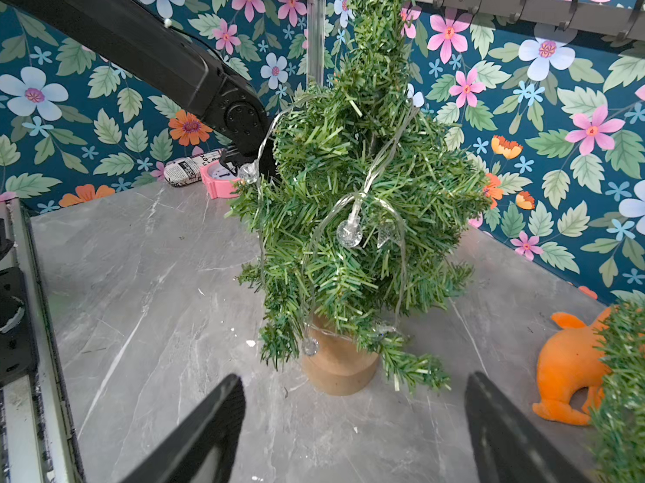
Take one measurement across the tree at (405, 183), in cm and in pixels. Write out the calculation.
True span ≈ 17.2 cm
Edges: (273, 153), (488, 202)
Span in the image = √((488 - 273)² + (202 - 153)²) = 221 px
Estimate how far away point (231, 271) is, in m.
0.518
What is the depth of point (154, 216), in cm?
60.8
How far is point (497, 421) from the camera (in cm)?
7.7
